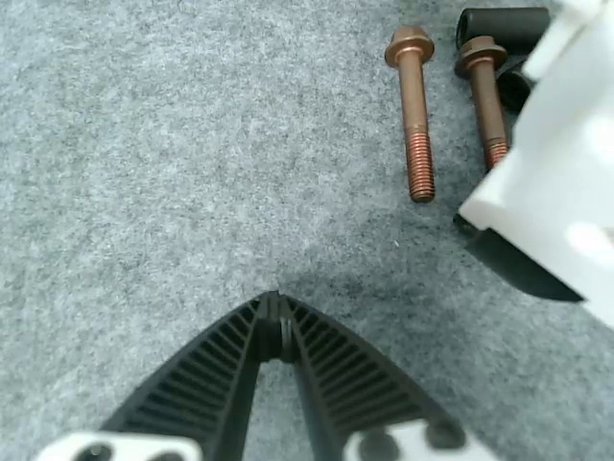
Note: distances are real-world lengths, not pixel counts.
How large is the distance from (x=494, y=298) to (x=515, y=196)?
89 mm

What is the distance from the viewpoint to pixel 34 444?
0.483 ft

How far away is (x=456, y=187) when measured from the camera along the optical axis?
0.176m

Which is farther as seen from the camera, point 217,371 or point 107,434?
point 217,371

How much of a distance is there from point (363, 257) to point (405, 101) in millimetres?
68

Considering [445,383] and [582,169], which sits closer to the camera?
[582,169]

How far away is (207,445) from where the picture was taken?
7.4 cm

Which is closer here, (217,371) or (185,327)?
(217,371)

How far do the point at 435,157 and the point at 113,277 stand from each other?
13.7 cm

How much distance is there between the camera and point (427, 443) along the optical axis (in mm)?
73

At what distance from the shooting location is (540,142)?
77 millimetres

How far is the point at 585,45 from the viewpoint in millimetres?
69

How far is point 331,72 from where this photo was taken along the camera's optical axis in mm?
196

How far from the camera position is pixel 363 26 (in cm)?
20.5

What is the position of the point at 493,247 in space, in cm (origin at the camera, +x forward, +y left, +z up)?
(9.3, -4.0, -0.4)

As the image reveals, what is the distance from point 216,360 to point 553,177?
0.254ft

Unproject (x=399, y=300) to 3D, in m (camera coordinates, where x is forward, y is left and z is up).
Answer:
(0.161, -0.035, -0.026)

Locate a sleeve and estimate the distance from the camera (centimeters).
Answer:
[504, 24], 18.2 centimeters
